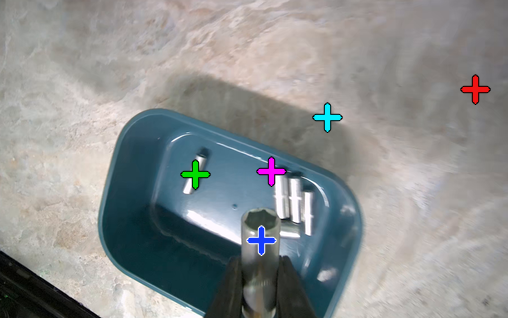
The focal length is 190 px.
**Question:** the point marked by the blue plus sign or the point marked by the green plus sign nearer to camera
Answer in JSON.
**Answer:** {"value": "point marked by the blue plus sign"}

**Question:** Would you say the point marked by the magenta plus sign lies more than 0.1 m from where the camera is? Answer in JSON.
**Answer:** {"value": true}

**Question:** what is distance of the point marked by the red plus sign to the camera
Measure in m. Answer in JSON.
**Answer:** {"value_m": 0.194}

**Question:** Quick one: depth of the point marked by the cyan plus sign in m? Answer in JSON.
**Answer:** {"value_m": 0.214}

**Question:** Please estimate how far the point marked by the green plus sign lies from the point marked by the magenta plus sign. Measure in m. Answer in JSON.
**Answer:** {"value_m": 0.096}

